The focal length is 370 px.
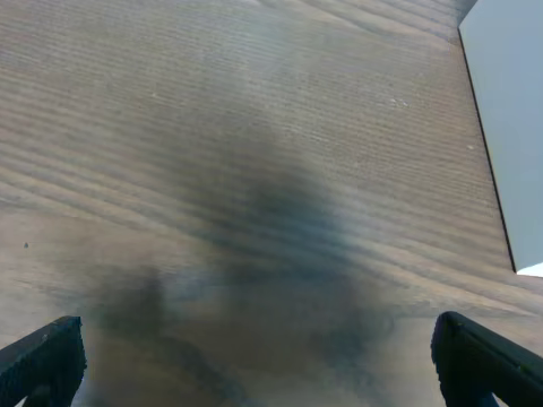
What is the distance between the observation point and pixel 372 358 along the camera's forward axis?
0.557ft

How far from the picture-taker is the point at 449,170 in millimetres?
223

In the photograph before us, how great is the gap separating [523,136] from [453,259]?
0.077 metres

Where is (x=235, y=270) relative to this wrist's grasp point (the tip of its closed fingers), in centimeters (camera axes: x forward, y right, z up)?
(8.0, -1.1, 0.2)

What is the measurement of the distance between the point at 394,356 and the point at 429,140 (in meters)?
0.130

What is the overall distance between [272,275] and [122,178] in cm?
9.0

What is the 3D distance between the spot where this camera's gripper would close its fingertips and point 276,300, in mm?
79

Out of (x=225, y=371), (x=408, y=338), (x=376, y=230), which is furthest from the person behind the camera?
(x=376, y=230)

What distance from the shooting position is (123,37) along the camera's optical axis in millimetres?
223

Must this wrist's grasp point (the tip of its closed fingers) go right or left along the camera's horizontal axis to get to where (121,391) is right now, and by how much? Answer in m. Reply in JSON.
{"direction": "left", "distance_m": 0.055}

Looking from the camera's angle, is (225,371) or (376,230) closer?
(225,371)

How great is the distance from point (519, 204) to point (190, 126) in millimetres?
183

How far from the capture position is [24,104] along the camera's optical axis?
19.2 cm

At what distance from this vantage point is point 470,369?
0.082 meters

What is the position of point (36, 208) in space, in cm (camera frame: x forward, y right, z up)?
(17.0, -11.3, -0.2)

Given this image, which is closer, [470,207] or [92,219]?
[92,219]

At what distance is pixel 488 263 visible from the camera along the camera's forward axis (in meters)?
0.201

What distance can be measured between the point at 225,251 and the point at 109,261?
2.14 inches

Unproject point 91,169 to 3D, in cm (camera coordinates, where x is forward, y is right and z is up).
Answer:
(18.3, -9.3, 1.8)

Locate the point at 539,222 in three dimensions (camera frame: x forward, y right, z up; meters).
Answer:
(0.188, 0.133, -0.009)

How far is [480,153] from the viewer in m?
0.233

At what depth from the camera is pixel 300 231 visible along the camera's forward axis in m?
0.190

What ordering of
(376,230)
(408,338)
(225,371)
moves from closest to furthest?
(225,371) < (408,338) < (376,230)

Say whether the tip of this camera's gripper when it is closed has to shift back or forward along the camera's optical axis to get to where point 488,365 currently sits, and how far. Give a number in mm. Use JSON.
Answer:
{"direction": "back", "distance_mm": 19}

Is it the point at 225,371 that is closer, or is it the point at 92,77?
the point at 225,371

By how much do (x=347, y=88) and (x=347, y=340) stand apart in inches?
5.98

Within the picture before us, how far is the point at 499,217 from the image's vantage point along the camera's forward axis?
8.45 inches
